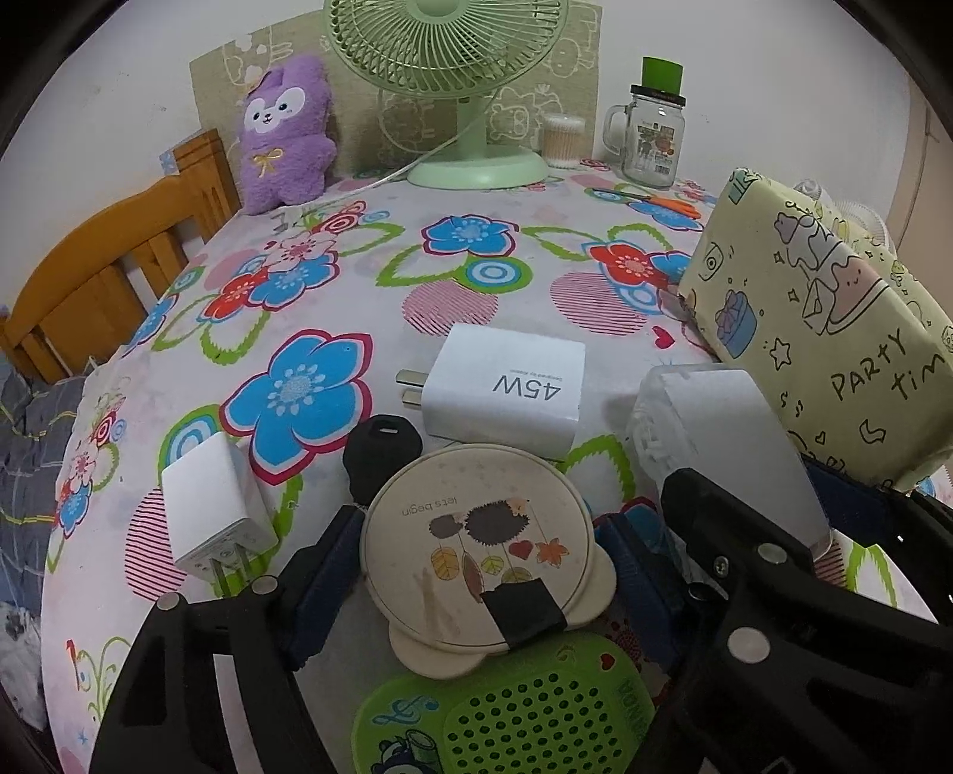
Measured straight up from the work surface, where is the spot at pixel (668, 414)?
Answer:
36 mm.
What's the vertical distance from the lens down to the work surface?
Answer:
121 mm.
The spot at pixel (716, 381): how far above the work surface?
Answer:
36 mm.
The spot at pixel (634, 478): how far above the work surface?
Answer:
0 mm.
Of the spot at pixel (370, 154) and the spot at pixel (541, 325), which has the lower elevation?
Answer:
The spot at pixel (541, 325).
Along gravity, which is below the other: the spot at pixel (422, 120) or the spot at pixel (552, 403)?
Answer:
The spot at pixel (552, 403).
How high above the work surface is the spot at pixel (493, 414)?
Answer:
22 mm.
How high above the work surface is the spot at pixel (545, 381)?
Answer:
26 mm.
